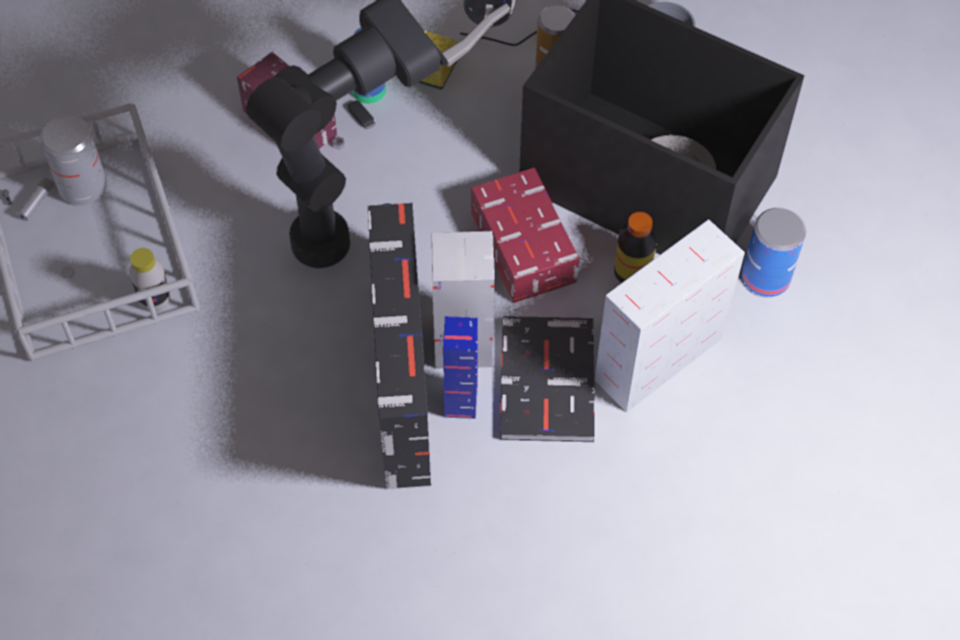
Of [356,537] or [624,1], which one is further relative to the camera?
[624,1]

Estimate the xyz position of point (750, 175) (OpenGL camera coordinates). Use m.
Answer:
(0.341, 0.182, -2.067)

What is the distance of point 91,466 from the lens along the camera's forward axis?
6.708 ft

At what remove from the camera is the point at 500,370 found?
211.7cm

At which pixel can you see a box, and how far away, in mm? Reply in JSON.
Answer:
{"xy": [525, 235], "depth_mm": 2151}

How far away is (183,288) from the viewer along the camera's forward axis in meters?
2.179

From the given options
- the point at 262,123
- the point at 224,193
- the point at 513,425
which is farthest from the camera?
the point at 224,193

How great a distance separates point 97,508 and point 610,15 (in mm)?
925

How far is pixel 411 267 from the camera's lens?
1.970 meters

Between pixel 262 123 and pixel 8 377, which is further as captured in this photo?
pixel 8 377

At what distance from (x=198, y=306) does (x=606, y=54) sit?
2.148 feet

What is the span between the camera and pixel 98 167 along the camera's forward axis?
221.1 cm

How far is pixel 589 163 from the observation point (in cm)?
213.1

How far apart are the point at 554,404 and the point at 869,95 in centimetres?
69.1

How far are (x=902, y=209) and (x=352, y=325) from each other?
771 millimetres

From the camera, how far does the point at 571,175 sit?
217.5cm

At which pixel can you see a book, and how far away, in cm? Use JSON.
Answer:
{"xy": [547, 379], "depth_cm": 209.3}

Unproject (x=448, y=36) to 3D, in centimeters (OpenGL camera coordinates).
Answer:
(-4.6, 41.6, -240.4)

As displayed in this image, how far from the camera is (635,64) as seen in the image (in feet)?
7.355
